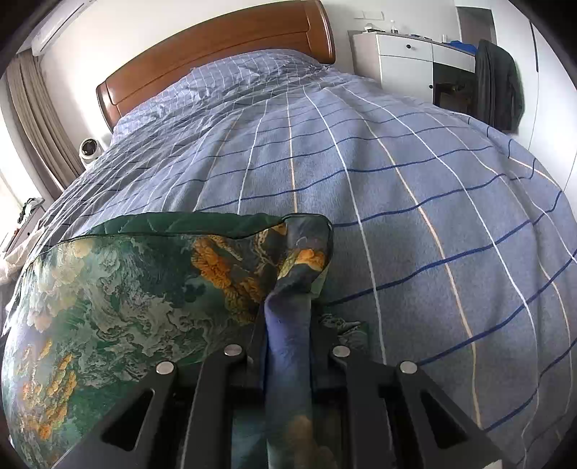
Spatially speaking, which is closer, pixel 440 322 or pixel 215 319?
pixel 440 322

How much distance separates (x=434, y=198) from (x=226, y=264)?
0.492 feet

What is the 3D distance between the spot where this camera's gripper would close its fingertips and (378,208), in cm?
9.1

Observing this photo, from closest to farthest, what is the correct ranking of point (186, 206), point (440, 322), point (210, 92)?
point (440, 322), point (186, 206), point (210, 92)

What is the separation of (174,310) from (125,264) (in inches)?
1.71

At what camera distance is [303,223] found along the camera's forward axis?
0.398ft

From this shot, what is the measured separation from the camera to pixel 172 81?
1.021m

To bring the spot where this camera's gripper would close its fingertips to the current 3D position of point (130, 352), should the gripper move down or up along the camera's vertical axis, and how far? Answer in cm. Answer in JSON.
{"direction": "down", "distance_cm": 2.5}

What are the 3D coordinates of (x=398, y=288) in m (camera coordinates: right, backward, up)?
(0.060, -0.106, -0.020)

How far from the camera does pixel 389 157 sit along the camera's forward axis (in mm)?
178

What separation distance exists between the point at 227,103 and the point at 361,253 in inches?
27.10

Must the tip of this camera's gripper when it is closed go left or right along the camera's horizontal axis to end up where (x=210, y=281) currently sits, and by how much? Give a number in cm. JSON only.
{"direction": "left", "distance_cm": 4.2}

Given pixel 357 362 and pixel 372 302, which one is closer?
pixel 357 362

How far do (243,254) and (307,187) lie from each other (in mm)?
87

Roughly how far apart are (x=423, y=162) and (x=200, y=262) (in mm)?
198

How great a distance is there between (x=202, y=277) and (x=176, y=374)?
0.060 meters

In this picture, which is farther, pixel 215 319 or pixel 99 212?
pixel 99 212

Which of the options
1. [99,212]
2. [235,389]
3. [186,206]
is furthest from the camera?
[99,212]

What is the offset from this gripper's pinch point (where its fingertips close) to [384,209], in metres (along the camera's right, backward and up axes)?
(0.067, -0.010, 0.065)

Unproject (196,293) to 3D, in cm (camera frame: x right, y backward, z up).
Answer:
(-4.9, -11.4, -2.4)

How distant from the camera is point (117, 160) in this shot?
538mm

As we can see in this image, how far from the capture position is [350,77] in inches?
23.08

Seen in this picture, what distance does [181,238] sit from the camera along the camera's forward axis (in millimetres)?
117

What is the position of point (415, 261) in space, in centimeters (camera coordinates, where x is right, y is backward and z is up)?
(7.4, -11.0, -0.7)

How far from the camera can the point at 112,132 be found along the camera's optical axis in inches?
48.29

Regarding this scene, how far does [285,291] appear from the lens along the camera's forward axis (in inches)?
3.93

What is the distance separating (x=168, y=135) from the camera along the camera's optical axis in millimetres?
511
